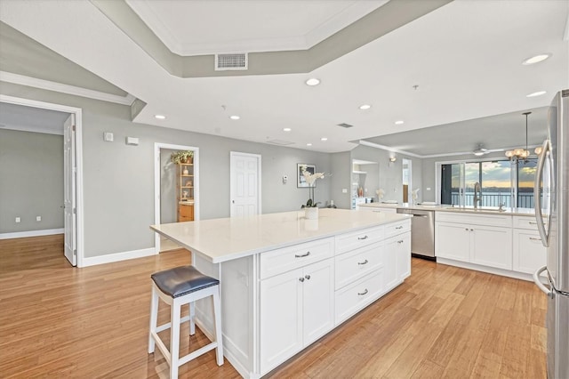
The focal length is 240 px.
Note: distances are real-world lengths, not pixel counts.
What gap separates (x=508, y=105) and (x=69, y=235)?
22.5 feet

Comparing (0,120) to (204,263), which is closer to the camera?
(204,263)

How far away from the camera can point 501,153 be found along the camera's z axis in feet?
26.8

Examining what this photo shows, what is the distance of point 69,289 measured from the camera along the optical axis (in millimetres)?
2877

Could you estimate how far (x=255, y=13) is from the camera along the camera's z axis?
1884 mm

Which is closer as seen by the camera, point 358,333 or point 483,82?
point 358,333

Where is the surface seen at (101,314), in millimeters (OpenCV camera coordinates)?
(-1773, 1212, 2330)

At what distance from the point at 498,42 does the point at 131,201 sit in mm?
5039

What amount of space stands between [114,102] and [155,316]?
3729 millimetres

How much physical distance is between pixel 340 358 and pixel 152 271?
2.94 meters

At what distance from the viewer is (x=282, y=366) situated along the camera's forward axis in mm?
1646

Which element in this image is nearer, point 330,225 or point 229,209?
point 330,225

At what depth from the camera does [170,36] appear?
219cm

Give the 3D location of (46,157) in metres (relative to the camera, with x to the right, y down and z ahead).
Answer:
(-5.96, -0.79, 6.02)

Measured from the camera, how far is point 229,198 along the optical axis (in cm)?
539

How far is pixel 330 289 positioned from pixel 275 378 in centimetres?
71

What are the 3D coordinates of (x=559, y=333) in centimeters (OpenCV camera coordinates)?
(133, 69, 116)

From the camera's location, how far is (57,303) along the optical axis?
253cm

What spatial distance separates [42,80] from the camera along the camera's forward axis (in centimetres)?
335

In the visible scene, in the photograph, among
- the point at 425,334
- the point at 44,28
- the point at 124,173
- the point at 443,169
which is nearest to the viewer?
the point at 44,28

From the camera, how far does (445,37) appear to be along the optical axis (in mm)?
1770

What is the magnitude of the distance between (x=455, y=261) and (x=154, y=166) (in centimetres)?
531

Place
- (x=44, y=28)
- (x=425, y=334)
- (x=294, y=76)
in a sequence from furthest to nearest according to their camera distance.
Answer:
(x=294, y=76)
(x=425, y=334)
(x=44, y=28)
